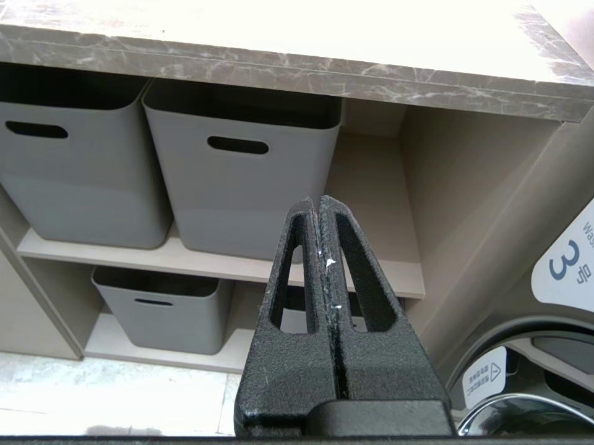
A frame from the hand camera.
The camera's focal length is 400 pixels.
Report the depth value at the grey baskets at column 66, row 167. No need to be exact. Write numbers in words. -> Five hundred forty-nine millimetres.
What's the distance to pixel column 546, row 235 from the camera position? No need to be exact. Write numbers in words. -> Four hundred eleven millimetres.
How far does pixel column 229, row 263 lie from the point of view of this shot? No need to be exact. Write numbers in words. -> Seven hundred ten millimetres.
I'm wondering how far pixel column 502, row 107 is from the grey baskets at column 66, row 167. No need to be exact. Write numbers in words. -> Five hundred forty-four millimetres.
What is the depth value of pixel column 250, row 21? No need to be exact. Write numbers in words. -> Three hundred eighty-four millimetres.
